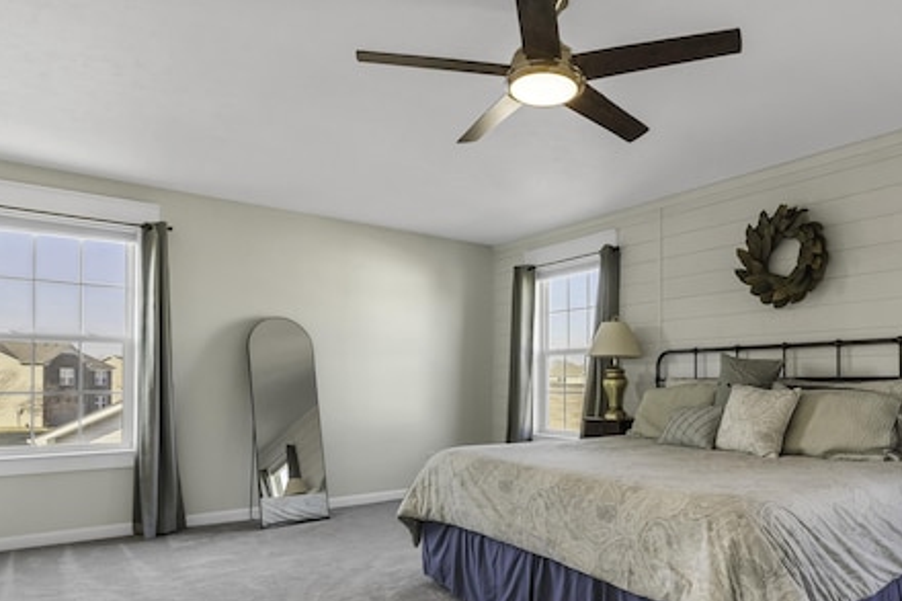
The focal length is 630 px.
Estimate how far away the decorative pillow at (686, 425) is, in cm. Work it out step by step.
Endpoints: (660, 434), (717, 434)
True size: about 32.7 cm
Apparent size = 717 - 660 = 57 px
Distance = focal length * true size / apparent size = 630 * 32.7 / 57 = 361.4 cm
